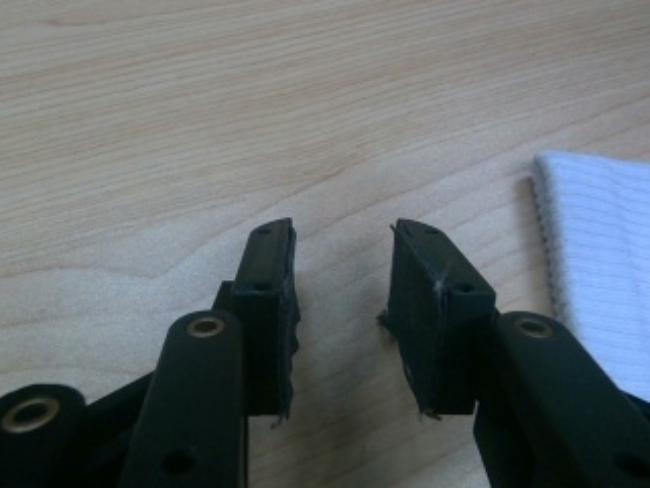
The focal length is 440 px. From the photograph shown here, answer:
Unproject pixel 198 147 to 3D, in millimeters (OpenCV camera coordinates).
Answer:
(-39, -29, 132)

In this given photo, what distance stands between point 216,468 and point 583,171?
0.116 metres

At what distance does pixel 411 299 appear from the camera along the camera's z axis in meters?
0.084

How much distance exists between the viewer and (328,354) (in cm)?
10.7

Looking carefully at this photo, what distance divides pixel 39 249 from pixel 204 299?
0.050 meters

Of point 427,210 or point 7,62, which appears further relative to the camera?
point 7,62

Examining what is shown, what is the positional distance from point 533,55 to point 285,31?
0.276 ft

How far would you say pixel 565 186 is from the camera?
0.116 m

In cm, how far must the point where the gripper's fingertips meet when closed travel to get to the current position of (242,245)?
2.8

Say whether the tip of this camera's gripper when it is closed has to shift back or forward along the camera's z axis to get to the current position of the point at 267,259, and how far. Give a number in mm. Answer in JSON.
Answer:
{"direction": "back", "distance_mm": 33}

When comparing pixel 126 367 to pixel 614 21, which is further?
pixel 614 21

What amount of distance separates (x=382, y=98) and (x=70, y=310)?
0.360ft

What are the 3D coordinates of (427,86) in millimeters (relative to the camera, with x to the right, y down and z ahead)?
(33, -51, 143)

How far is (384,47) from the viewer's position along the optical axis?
151 mm

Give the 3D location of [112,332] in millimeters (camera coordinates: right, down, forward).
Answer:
(-53, 22, 108)

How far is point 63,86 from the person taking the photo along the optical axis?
142 mm

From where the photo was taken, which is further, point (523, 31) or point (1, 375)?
point (523, 31)

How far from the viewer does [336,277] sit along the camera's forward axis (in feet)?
0.378

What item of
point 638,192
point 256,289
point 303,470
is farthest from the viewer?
point 638,192

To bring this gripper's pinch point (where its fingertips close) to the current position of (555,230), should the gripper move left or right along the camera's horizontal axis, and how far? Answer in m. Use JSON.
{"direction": "right", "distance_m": 0.054}

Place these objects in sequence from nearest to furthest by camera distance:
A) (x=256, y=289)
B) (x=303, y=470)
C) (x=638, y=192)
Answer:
(x=256, y=289), (x=303, y=470), (x=638, y=192)

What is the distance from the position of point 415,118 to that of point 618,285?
0.232 feet

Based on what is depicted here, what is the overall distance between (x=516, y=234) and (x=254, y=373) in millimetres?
83

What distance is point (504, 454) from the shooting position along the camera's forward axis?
0.215ft

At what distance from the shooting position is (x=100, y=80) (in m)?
0.143

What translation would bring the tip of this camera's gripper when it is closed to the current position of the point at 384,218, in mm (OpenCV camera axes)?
(13, -15, 9)

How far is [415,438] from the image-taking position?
0.099 meters
